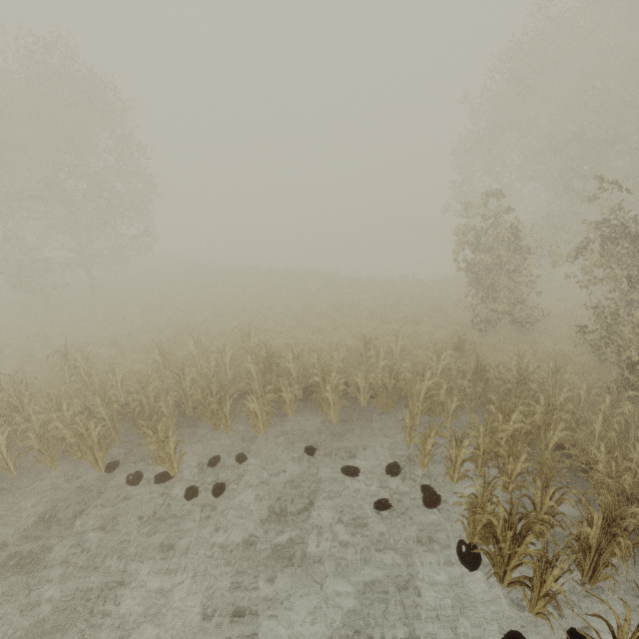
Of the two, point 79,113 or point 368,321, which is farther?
point 79,113

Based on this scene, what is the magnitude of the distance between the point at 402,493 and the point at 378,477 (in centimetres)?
64

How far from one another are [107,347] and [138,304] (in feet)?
21.0

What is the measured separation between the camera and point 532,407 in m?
7.22

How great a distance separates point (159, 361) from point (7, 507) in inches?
194

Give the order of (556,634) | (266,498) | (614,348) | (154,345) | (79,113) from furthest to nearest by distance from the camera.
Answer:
(79,113) > (154,345) > (614,348) > (266,498) > (556,634)

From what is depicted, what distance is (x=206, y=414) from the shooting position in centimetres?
907

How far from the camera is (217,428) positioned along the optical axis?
30.4 ft

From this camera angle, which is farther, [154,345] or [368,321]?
[368,321]

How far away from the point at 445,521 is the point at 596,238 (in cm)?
898

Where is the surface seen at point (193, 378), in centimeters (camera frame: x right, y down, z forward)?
(-414, 195, 1046)

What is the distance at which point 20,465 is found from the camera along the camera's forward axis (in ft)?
27.5

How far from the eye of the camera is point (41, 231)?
70.7 feet

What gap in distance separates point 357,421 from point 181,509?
497 centimetres

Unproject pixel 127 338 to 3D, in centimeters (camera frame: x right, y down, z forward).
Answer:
(-902, 91, 1500)

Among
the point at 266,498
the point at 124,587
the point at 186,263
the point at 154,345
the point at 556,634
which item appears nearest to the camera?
the point at 556,634

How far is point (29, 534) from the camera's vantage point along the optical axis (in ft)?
21.9

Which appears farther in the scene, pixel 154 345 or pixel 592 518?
pixel 154 345

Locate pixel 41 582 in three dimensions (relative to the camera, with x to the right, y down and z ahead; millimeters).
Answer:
(-5072, 4799, 5828)

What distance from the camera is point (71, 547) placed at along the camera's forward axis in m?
6.39

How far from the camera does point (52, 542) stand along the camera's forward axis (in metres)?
6.49
